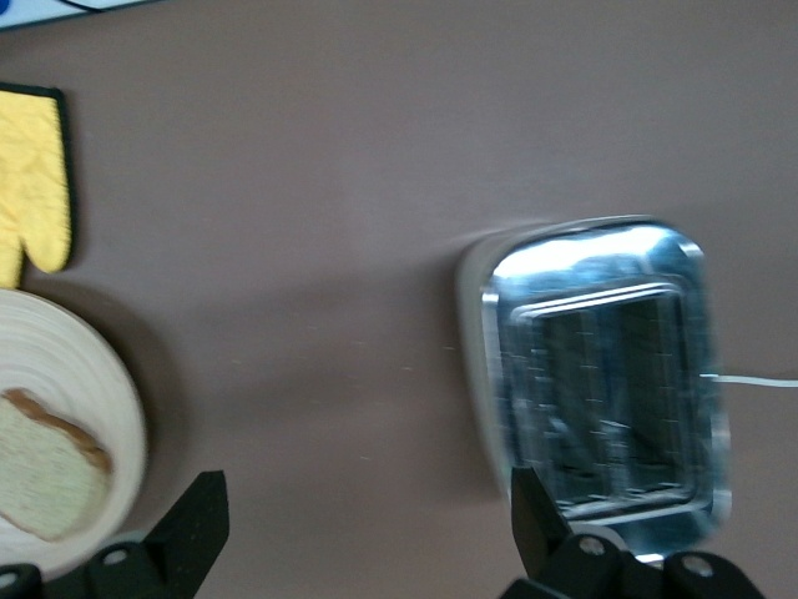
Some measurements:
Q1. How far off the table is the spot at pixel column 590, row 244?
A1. Its height is 0.178 m.

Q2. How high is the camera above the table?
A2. It's 0.500 m up.

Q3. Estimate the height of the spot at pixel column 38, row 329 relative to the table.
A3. It's 0.021 m up.

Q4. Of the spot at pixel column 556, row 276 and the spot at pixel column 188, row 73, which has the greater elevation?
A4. It's the spot at pixel column 556, row 276.

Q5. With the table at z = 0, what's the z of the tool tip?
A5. The drop is 0.344 m.

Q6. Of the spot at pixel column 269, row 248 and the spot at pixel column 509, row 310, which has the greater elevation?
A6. It's the spot at pixel column 509, row 310.

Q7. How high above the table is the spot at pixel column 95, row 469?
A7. Its height is 0.022 m.

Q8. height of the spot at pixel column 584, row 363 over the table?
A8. Its height is 0.163 m.

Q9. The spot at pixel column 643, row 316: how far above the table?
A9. It's 0.159 m up.

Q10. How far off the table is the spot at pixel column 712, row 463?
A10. Its height is 0.171 m.

